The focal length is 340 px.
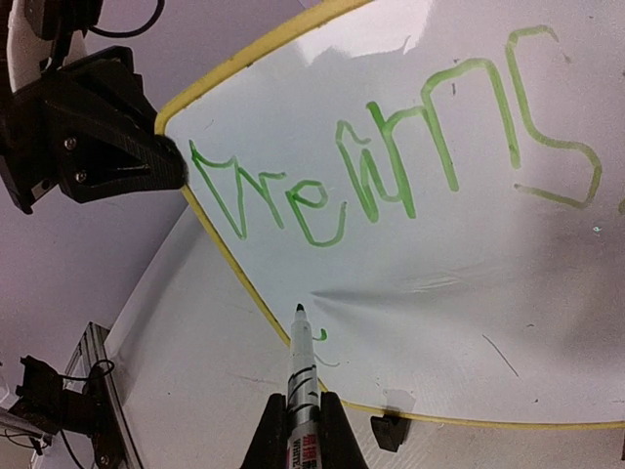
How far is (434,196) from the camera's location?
97 millimetres

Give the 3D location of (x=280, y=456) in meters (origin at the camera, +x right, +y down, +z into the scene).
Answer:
(-0.005, 0.048, 0.063)

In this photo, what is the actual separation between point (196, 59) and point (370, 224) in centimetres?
53.8

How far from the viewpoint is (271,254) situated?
0.149 m

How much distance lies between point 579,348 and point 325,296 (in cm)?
11.5

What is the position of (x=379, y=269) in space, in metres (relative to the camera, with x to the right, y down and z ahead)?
(0.028, 0.013, 0.125)

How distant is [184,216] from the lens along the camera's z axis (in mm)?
558

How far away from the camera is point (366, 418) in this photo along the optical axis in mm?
218

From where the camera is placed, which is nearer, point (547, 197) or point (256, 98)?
point (547, 197)

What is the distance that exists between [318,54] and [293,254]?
3.24 inches

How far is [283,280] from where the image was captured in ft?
0.515

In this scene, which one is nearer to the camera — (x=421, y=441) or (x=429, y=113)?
(x=429, y=113)

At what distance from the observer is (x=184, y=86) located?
512mm

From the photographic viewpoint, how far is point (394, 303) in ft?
0.437

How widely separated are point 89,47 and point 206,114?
0.475 meters

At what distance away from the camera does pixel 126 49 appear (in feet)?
0.544

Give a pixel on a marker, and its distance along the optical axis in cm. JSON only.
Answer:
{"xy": [301, 362], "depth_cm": 11.0}

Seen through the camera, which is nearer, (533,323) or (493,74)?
(493,74)
